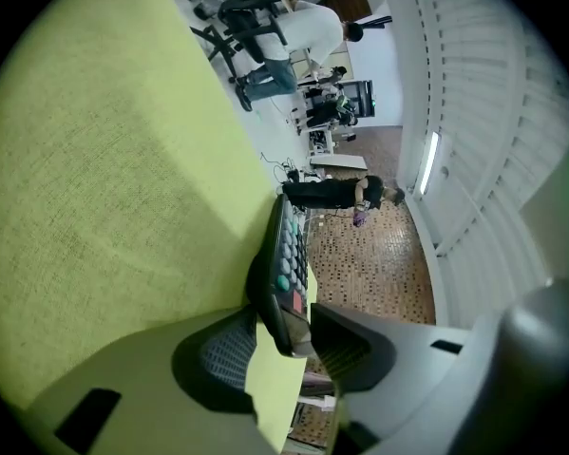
distance the point at (346, 226) to the point at (240, 112) (feet): 9.1
the point at (240, 112) depth (feet): 3.8
the point at (346, 226) camera depth (feet): 9.8
the point at (321, 176) camera distance (feet): 12.7
